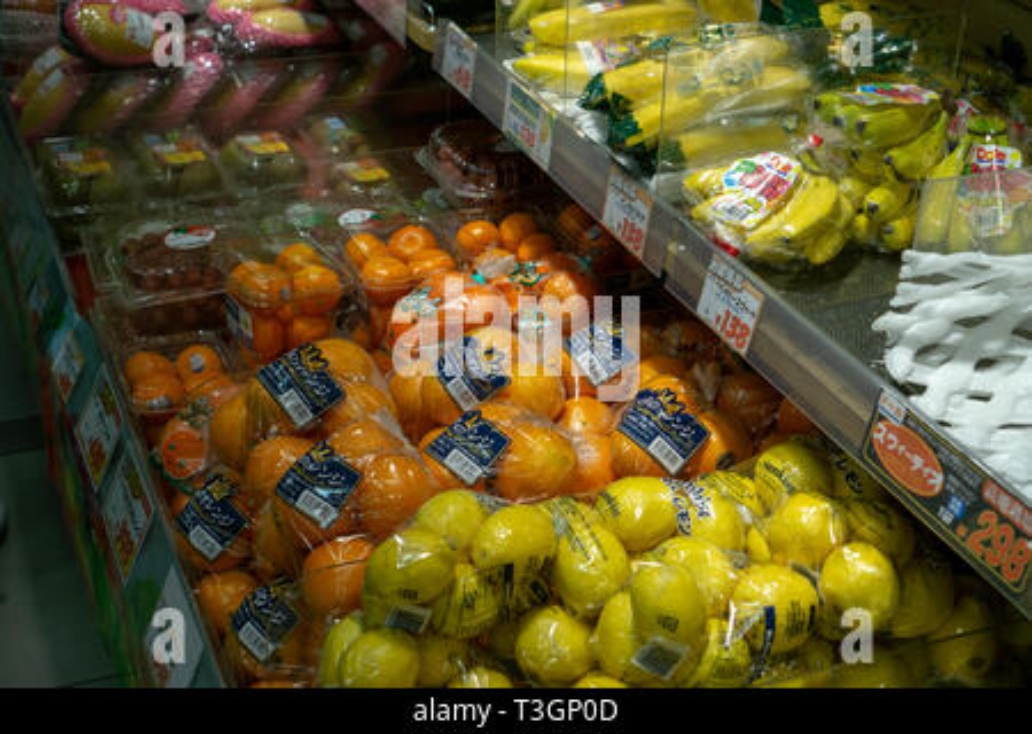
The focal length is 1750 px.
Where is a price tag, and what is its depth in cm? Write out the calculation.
Location: (127, 514)
Endpoints: (124, 583), (129, 453)
Span in the image = √((129 - 124)² + (583 - 453)²) = 130 px
True span ≈ 12.3 cm
Distance = focal length × true span / span in the image = 1750 × 12.3 / 130 = 165.6 cm
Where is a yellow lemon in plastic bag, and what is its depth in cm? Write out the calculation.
Location: (702, 569)
Endpoints: (666, 540), (730, 595)
Span in the image = √((730 - 666)² + (595 - 540)²) = 84 px
True span ≈ 6.4 cm
Distance = focal length × true span / span in the image = 1750 × 6.4 / 84 = 133.3 cm
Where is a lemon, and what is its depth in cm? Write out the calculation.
Location: (590, 569)
Endpoints: (579, 615), (597, 526)
Span in the image = √((597 - 579)² + (615 - 526)²) = 91 px
True span ≈ 6.8 cm
Distance = focal length × true span / span in the image = 1750 × 6.8 / 91 = 130.8 cm
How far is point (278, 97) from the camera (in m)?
2.231
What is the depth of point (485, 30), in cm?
179.6
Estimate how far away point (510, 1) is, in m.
1.726
